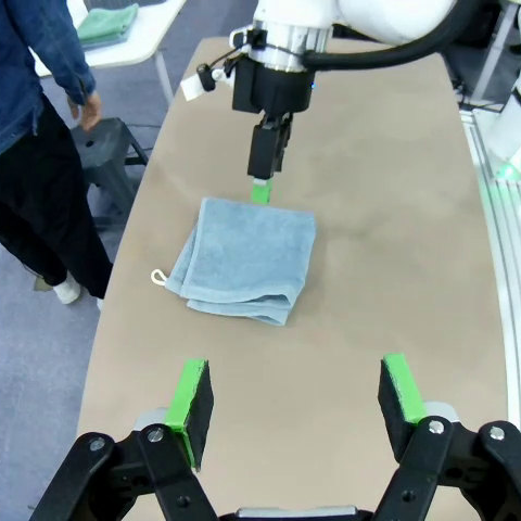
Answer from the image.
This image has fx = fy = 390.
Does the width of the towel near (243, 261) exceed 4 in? Yes
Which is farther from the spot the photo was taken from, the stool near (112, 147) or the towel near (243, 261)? The stool sits farther back.
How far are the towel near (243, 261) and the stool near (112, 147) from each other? Looks like 105.7 cm.
